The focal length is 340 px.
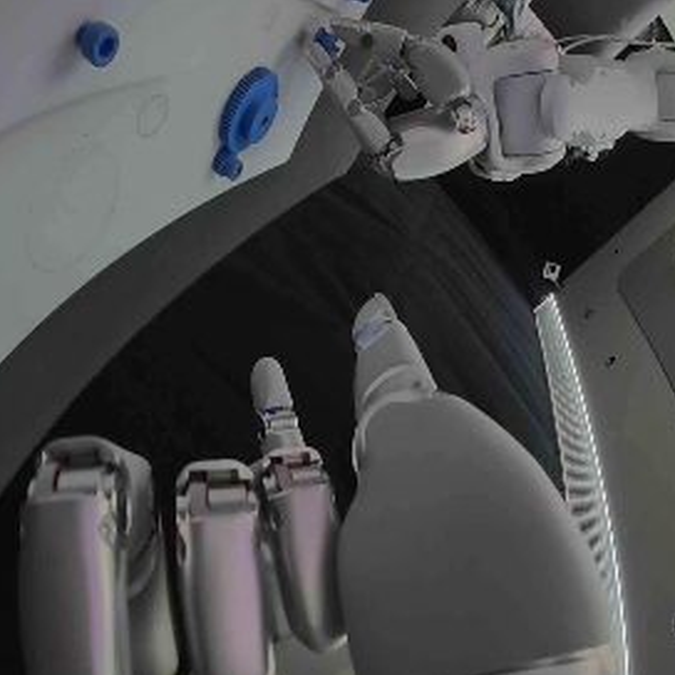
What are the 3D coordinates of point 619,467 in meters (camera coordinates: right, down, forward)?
(1.715, 0.546, 1.519)

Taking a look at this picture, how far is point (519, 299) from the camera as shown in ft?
8.918

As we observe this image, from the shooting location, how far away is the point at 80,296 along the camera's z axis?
0.223m

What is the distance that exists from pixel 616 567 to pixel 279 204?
82.43 inches

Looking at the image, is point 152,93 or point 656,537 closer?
point 152,93

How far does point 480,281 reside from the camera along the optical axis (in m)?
2.040

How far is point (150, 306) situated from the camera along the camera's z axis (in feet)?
1.080

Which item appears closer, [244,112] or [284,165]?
[244,112]

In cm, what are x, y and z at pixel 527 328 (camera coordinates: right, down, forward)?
(154.4, -11.2, 250.2)

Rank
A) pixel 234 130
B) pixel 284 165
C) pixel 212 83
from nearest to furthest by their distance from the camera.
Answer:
1. pixel 212 83
2. pixel 234 130
3. pixel 284 165

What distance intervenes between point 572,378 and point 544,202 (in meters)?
1.163

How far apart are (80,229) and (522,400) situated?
201.0 cm

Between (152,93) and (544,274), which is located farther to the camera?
(544,274)

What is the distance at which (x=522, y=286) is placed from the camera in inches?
112.43

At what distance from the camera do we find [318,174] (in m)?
0.633

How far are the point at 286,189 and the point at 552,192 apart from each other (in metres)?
2.657

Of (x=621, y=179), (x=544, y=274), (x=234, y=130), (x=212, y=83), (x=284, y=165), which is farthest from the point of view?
(x=544, y=274)

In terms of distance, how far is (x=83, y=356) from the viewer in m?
0.250

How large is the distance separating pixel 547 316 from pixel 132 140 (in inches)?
129.52

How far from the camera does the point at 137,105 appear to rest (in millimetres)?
163

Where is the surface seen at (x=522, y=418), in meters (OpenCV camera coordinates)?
(1.008, 0.319, 1.633)

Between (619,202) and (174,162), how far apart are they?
10.838ft

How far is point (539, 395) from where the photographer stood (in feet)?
6.717
